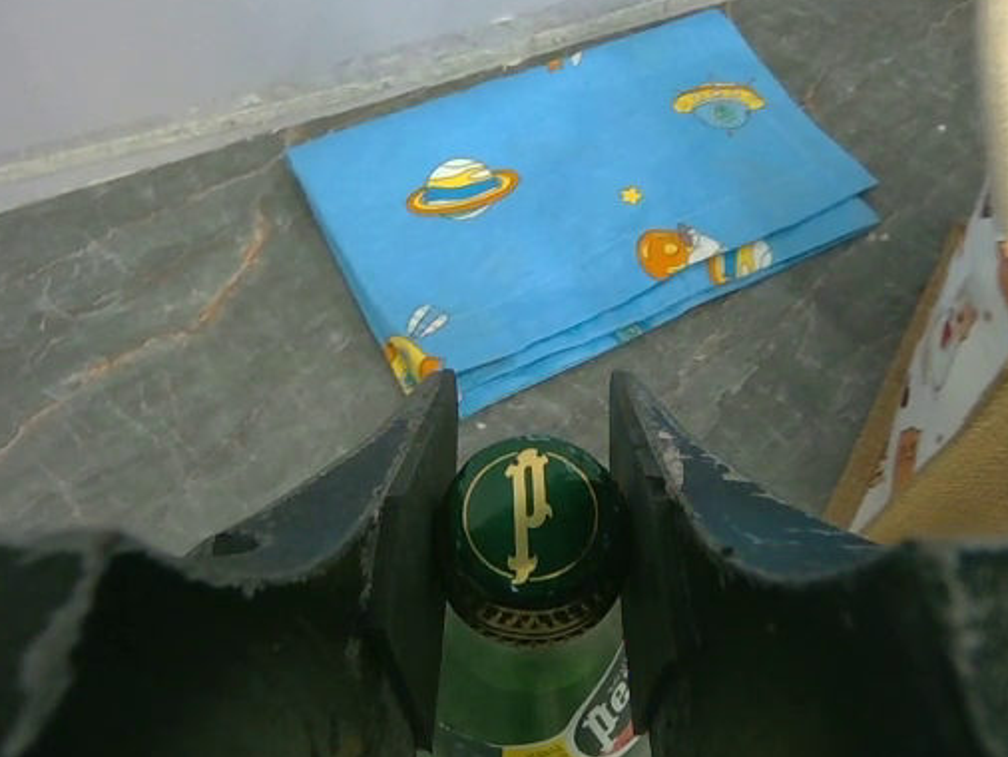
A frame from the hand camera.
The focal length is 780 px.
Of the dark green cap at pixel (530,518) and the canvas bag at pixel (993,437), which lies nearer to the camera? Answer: dark green cap
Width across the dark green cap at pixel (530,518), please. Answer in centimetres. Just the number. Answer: 1.8
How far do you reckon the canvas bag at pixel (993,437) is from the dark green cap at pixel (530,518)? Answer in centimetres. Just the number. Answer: 17.4
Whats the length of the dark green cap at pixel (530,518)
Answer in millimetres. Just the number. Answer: 26
